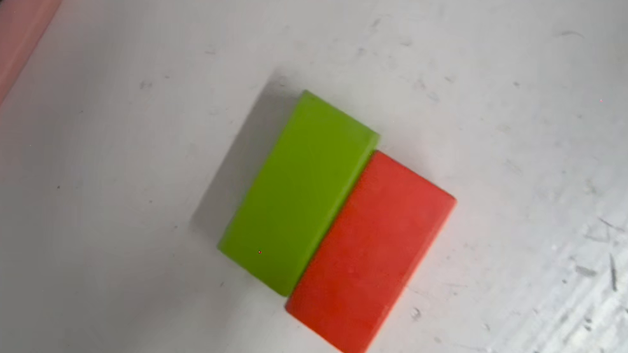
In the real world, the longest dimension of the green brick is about six centimetres.
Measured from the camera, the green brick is fourteen centimetres away.
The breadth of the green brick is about three centimetres.
